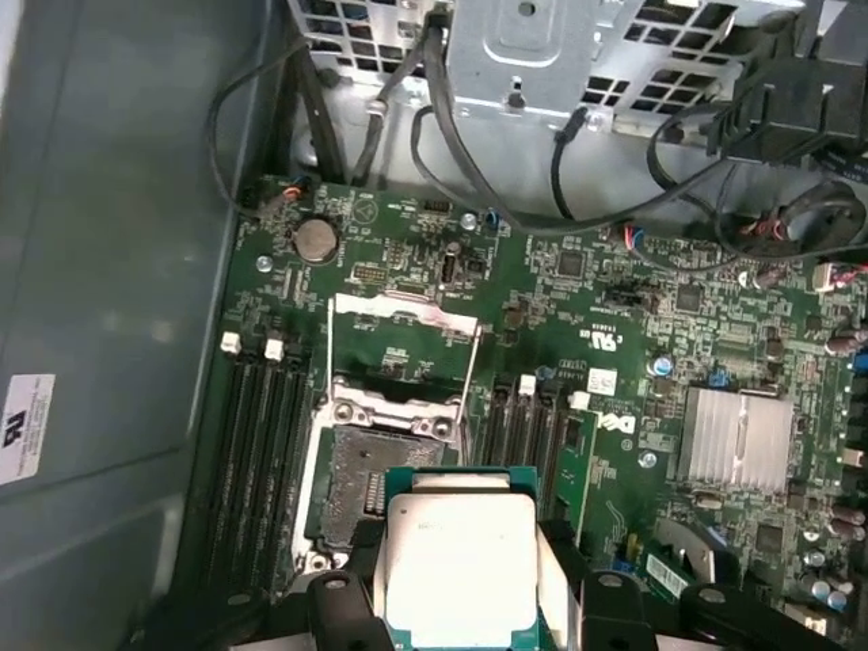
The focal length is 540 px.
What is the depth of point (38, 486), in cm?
15.8
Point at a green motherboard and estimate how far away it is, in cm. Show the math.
Location: (589, 365)
Edges: (210, 382), (846, 432)
Apparent size = √((846 - 210)² + (432 - 382)²) = 638 px
True size ≈ 30.3 cm
Distance from the camera = focal length · true size / apparent size = 540 · 30.3 / 638 = 25.6 cm
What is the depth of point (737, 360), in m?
0.254
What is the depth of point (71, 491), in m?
0.173
